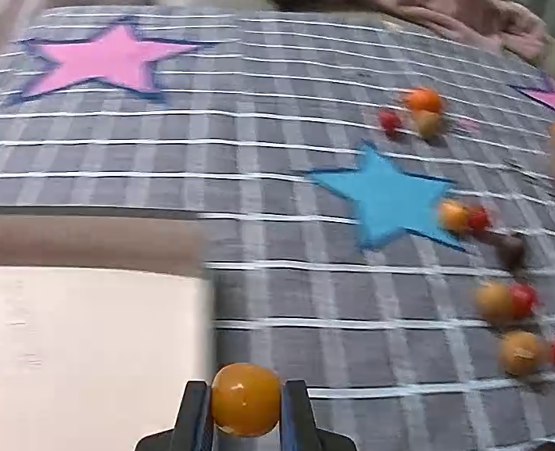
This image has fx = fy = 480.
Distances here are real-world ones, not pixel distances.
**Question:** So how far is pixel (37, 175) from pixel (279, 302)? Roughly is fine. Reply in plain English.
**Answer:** Looks like 0.20 m.

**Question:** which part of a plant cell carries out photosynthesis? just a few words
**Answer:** the chloroplast

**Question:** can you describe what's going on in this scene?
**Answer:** a gripper is holding a small round orange thing that looks like a cherry tomato, over a grey cloth with white grid lines. pink and blue star shapes lie on the cloth, with more small red, orange and brownish round items scattered on the right. there's a pale box or tray at the lower left, and the picture is a bit blurry.

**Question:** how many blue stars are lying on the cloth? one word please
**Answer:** one

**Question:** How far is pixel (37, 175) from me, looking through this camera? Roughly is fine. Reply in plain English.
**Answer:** It's roughly 0.32 m from the lens.

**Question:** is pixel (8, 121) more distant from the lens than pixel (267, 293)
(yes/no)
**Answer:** Yes

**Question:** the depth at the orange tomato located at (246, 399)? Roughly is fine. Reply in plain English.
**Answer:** It's 0.11 m away.

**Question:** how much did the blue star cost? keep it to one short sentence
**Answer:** i can't tell its price from the photo.

